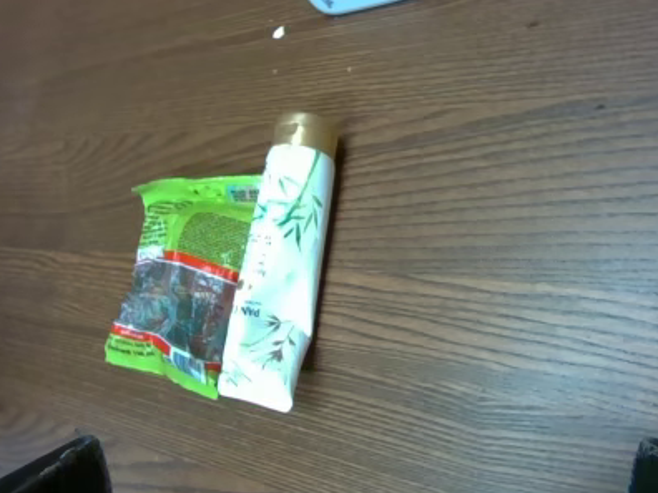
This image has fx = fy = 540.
* **left or right the green packet:** left
* **distance from camera to the green packet:** 420 mm
